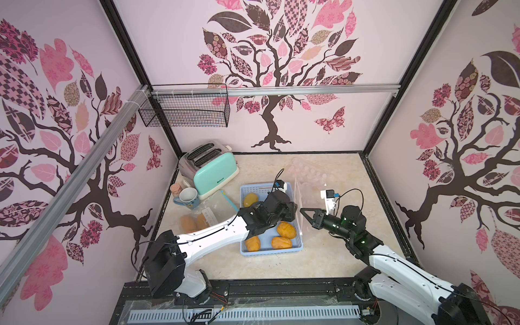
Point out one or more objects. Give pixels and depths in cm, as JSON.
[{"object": "small pink cup", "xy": [175, 188], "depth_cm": 93.2}]
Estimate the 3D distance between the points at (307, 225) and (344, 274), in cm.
27.8
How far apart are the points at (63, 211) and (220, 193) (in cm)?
56.9
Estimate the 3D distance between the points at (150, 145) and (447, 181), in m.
1.274
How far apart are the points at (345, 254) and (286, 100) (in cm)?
78.3
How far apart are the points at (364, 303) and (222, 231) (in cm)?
62.0
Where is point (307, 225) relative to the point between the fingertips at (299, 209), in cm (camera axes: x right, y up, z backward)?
2.4, -5.7, 2.4
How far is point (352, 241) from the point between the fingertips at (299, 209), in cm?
21.6
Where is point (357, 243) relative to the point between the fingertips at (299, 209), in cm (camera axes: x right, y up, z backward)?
15.6, -8.0, 14.4
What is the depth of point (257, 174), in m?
1.137
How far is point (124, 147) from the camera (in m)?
0.786
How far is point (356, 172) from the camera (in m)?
1.140
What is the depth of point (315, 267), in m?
0.819
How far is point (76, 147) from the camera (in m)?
0.588
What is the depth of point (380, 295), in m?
0.611
